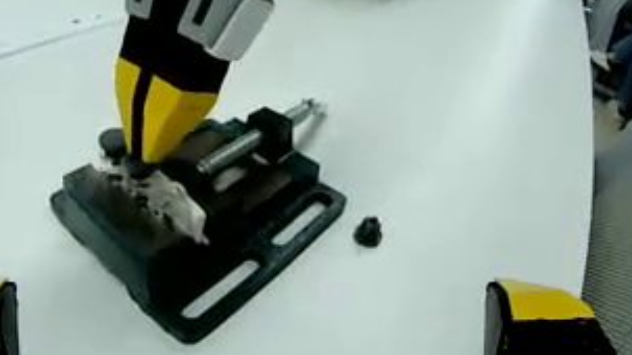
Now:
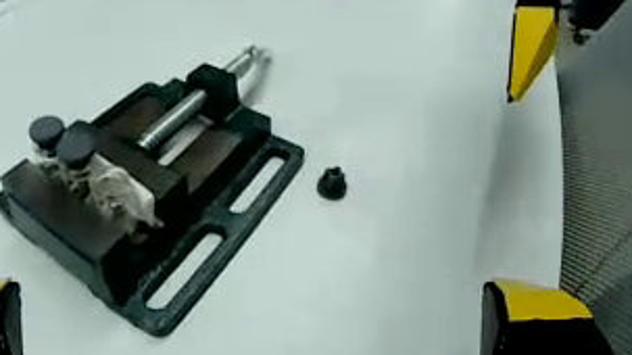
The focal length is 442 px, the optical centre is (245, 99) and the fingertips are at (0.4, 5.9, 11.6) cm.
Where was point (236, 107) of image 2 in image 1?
[289, 151]
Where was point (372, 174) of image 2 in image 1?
[407, 227]
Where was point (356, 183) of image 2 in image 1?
[391, 234]
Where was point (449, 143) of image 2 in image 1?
[483, 206]
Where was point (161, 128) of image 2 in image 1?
[219, 158]
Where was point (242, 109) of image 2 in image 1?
[295, 154]
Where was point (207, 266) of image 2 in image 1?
[243, 287]
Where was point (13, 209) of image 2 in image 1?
[68, 208]
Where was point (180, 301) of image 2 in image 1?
[212, 315]
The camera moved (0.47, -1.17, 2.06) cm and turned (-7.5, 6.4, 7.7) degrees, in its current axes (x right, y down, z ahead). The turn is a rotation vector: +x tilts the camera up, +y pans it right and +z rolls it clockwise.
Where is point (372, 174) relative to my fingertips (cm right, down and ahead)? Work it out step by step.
In image 1: (407, 227)
Lens distortion: too large to triangulate
Depth by eye ≈ 27.0 cm
Right of the camera ≈ 8.1 cm
Down from the camera ≈ 4.8 cm
From the fingertips = (right, down, depth) − fingertips = (8.1, 4.8, 27.0) − (0.4, 5.9, 11.6) = (7.7, -1.1, 15.4) cm
Between the fingers? no
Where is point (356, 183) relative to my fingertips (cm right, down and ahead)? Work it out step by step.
In image 1: (391, 234)
Lens distortion: too large to triangulate
Depth by eye ≈ 26.4 cm
Right of the camera ≈ 6.9 cm
Down from the camera ≈ 5.2 cm
From the fingertips = (right, down, depth) − fingertips = (6.9, 5.2, 26.4) − (0.4, 5.9, 11.6) = (6.5, -0.7, 14.8) cm
Between the fingers? no
